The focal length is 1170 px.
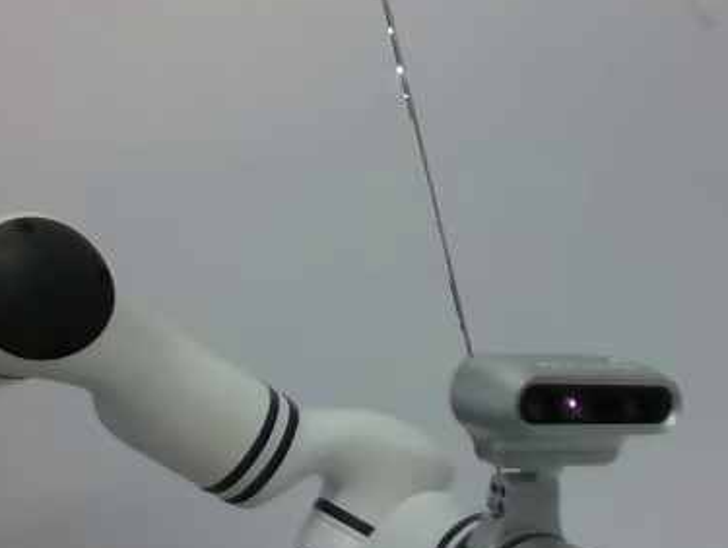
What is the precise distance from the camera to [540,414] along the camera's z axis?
508 millimetres

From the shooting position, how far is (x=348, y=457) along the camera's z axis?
611 millimetres

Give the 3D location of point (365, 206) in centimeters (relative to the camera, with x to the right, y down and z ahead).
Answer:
(0.2, -5.0, 88.2)

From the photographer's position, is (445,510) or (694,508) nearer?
(445,510)

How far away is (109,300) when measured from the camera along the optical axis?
1.736ft

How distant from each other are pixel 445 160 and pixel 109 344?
0.410 meters

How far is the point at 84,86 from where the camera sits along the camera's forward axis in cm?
86.7

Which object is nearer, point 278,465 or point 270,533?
point 278,465

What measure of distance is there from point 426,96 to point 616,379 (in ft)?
1.361

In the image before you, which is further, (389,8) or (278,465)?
(389,8)

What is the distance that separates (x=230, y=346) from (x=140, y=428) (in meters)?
0.313

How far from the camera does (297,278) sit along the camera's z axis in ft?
2.882

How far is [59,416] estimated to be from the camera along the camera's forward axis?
0.867m

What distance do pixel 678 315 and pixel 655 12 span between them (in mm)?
233

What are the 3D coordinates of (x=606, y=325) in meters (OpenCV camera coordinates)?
(0.188, 0.040, 0.900)

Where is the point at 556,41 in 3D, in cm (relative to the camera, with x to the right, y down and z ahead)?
(14.6, -17.6, 89.5)

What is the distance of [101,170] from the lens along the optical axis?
867 millimetres

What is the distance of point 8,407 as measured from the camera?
86.5cm

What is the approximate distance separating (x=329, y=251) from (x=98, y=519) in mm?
258

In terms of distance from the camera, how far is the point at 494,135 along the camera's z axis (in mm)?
891

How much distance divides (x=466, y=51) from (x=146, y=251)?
11.02 inches
